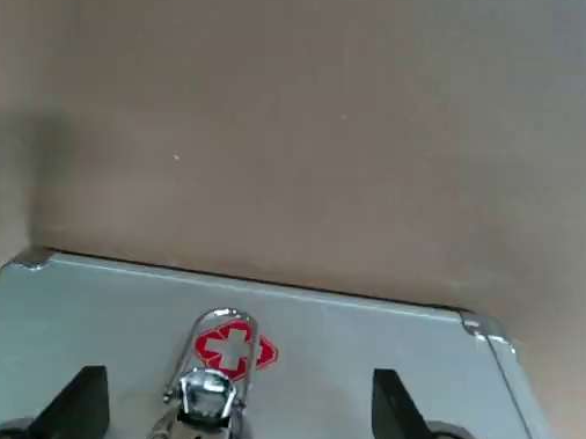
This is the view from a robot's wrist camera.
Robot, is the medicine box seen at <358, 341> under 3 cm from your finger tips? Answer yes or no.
No.
